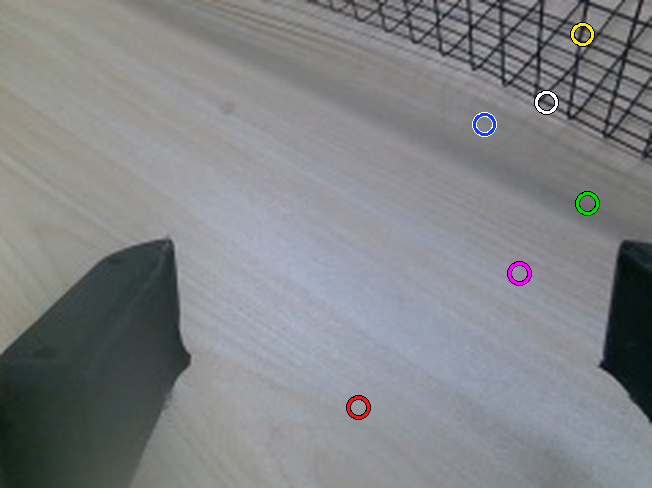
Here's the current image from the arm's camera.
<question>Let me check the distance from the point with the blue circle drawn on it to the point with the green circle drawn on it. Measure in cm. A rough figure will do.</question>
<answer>Roughly 4 centimetres.</answer>
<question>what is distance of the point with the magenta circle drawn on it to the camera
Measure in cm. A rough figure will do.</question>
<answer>Depth: 16 centimetres.</answer>
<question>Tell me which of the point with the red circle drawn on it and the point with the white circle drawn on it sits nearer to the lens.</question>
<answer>That's the point with the red circle drawn on it.</answer>
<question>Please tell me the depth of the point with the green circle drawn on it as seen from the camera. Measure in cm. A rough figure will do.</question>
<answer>17 centimetres from the camera.</answer>
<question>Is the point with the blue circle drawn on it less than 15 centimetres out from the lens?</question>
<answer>No</answer>
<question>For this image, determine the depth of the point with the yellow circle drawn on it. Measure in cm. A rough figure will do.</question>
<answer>Around 19 centimetres.</answer>
